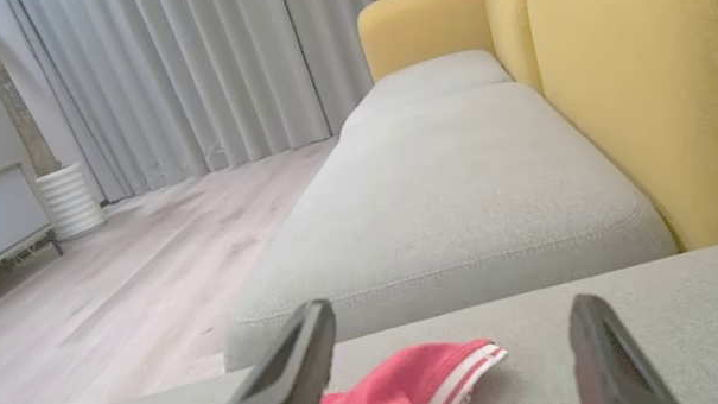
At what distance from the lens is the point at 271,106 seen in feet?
13.30

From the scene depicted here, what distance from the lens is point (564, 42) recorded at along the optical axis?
1132 mm

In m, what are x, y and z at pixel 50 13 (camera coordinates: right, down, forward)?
(-1.891, -1.148, 4.020)

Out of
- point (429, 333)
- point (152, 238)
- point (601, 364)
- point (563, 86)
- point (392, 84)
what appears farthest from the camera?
point (152, 238)

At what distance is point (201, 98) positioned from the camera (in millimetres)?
4088

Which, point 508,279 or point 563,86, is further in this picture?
point 563,86

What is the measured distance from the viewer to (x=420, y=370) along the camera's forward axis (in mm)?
329

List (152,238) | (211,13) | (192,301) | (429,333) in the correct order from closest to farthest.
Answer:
(429,333) < (192,301) < (152,238) < (211,13)

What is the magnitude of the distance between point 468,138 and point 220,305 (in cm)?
103.1

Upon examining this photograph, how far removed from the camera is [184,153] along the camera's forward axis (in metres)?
4.22

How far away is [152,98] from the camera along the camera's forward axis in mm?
4120

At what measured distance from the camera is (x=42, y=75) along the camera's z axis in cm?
408.7

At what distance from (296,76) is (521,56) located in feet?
8.00

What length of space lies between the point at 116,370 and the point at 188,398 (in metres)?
1.24

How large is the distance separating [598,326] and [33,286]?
3.07 m

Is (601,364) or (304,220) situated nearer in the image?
(601,364)

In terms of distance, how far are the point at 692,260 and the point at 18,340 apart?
2.26m

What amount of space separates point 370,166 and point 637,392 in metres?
1.03

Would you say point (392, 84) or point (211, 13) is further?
point (211, 13)

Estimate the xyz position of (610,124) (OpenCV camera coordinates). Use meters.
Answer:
(0.382, -0.120, 0.866)

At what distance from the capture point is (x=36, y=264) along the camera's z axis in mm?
3250

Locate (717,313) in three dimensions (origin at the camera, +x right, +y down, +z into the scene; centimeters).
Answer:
(23.2, 7.1, 34.7)

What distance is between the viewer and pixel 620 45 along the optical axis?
739mm
